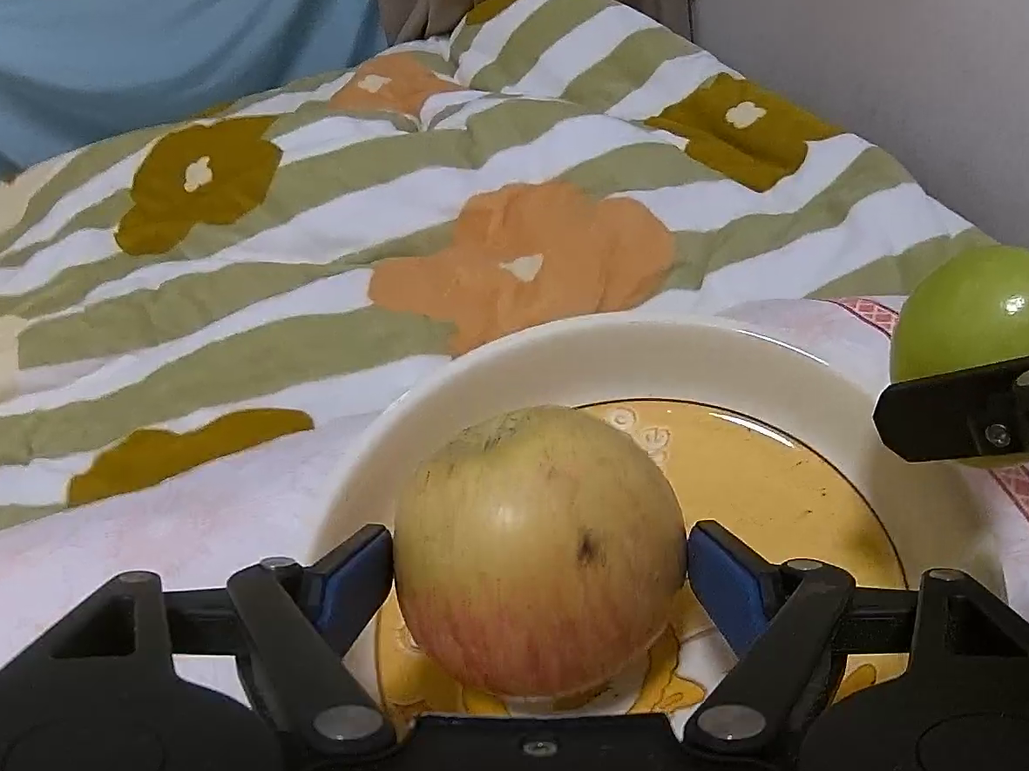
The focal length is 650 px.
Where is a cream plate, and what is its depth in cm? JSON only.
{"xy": [578, 350], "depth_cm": 22.5}
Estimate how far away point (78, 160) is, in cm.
79.1
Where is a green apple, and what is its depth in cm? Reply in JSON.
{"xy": [991, 328], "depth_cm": 11.4}
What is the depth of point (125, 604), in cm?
8.1
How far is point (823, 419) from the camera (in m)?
0.205
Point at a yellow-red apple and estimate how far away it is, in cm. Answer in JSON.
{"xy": [540, 551], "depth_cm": 12.4}
